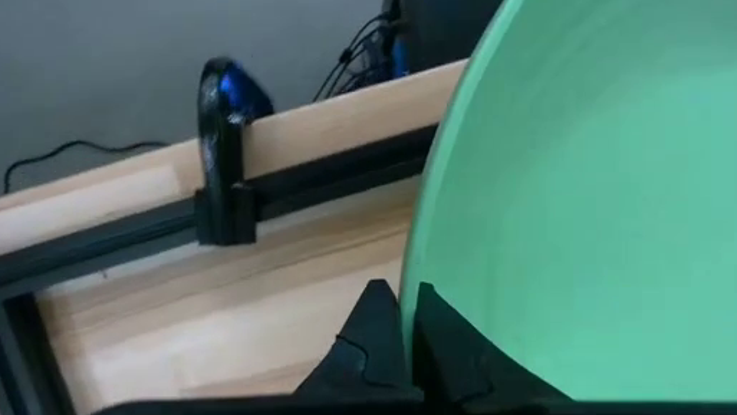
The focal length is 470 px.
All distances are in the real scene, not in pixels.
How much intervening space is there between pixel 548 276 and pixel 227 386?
0.17 meters

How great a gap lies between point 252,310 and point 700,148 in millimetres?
196

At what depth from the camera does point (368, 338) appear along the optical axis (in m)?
0.07

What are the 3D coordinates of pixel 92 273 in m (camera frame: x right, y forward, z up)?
(-0.131, 0.218, -0.031)

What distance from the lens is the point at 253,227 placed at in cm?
20.4

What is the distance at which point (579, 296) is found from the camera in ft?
0.49

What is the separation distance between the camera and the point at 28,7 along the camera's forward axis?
2.204 feet

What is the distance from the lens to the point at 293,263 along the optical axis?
0.23 m

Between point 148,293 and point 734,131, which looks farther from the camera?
point 148,293

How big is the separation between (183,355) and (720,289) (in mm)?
232

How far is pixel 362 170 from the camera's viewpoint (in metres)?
0.22

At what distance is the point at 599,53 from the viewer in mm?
133

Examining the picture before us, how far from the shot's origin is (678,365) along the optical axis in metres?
0.17

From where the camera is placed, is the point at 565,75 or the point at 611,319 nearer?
the point at 565,75

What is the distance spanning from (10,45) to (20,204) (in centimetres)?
61.8

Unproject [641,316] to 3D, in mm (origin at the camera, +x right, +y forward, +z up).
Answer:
(95, 158, -38)

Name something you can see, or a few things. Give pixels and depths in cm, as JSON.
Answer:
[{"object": "clamp", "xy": [227, 152], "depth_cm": 19.4}]
